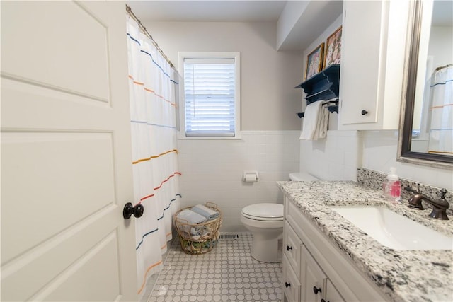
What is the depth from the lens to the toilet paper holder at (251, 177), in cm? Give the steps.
Edge pixels: (242, 177), (258, 177)
Actual span across the line of sight ≈ 18.7 cm
Apparent span = 258 - 242 = 16 px
Focal length ≈ 190 px
Distance = focal length × actual span / apparent span = 190 × 18.7 / 16 = 222.1 cm
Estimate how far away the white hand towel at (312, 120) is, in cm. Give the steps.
Edge pixels: (318, 100), (312, 140)
Actual span across the line of sight ≈ 35.0 cm
Apparent span = √((318 - 312)² + (140 - 100)²) = 40 px
Distance = focal length × actual span / apparent span = 190 × 35.0 / 40 = 166.2 cm
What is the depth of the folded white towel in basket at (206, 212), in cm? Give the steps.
Edge pixels: (195, 205), (215, 218)
Actual span across the line of sight ≈ 25.9 cm
Apparent span = √((215 - 195)² + (218 - 205)²) = 24 px
Distance = focal length × actual span / apparent span = 190 × 25.9 / 24 = 205.0 cm
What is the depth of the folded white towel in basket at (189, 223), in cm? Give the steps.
Edge pixels: (176, 215), (201, 227)
Actual span across the line of sight ≈ 27.5 cm
Apparent span = √((201 - 176)² + (227 - 215)²) = 28 px
Distance = focal length × actual span / apparent span = 190 × 27.5 / 28 = 186.6 cm
